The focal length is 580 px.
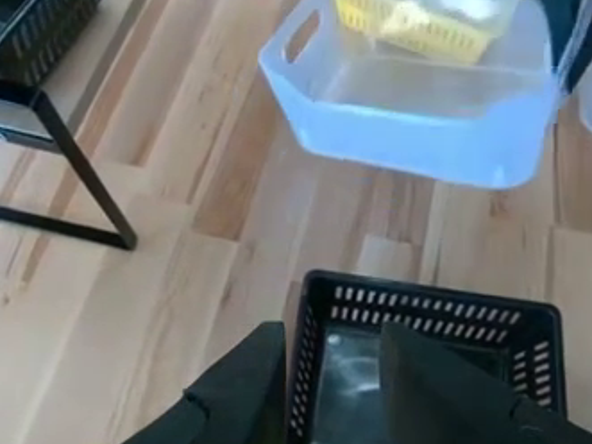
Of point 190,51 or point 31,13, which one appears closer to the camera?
point 31,13

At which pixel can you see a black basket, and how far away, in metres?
(347,384), 0.374 metres

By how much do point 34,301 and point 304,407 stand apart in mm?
201

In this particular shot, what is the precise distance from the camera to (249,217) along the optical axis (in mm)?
434

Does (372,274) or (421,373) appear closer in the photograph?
(421,373)

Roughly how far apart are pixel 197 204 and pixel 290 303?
0.346 ft

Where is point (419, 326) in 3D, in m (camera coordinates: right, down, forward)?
(0.081, 0.069, 0.380)

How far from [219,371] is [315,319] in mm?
302

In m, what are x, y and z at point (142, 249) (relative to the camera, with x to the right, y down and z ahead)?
(-0.112, 0.020, 0.419)

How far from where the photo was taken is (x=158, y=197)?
0.44 metres

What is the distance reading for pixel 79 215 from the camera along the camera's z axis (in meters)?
0.43

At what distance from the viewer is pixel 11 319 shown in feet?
1.28

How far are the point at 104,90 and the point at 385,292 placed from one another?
0.30 meters

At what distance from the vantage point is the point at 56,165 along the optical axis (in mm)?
454

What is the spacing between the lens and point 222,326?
0.39 m

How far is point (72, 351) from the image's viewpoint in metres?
0.38

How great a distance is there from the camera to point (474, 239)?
429 millimetres
